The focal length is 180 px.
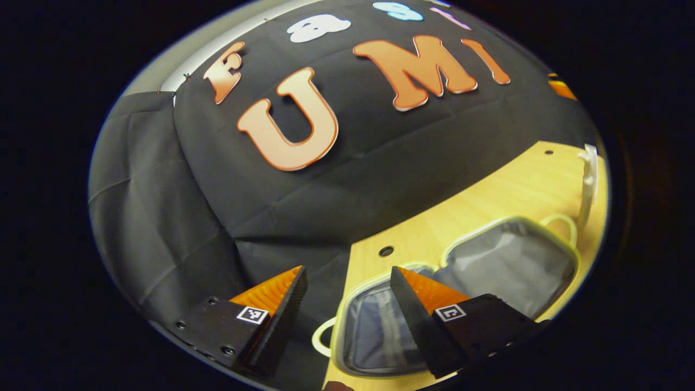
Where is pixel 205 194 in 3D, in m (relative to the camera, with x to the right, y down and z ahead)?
(-0.607, -0.018, 0.567)

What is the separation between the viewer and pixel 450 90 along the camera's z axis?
1.333ft

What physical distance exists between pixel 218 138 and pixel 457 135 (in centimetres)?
86.2

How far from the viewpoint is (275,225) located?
1.986 ft

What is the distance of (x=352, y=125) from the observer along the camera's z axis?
47.3 centimetres

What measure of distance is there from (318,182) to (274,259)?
43.1 cm

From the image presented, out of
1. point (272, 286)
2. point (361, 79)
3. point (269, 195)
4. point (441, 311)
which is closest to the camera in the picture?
point (441, 311)

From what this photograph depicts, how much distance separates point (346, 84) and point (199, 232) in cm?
78.4

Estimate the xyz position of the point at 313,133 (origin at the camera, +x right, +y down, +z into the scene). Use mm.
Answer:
(-100, -220, 481)

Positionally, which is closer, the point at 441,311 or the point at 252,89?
the point at 441,311

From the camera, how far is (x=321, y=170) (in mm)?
530

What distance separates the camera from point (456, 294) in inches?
3.13

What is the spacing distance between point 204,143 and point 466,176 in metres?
1.019

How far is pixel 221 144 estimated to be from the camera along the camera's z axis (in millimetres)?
496

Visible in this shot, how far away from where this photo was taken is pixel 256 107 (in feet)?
1.467

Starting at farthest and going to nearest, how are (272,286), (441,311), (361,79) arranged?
(361,79) > (272,286) > (441,311)

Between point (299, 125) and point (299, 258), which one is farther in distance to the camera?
point (299, 258)

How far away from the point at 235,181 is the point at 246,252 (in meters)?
0.353

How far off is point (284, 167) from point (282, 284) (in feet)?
1.578

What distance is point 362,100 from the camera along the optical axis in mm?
439

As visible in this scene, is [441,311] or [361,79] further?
[361,79]

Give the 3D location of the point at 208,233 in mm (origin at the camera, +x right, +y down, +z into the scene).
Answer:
(-555, 158, 521)

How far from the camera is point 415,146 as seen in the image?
19.36 inches
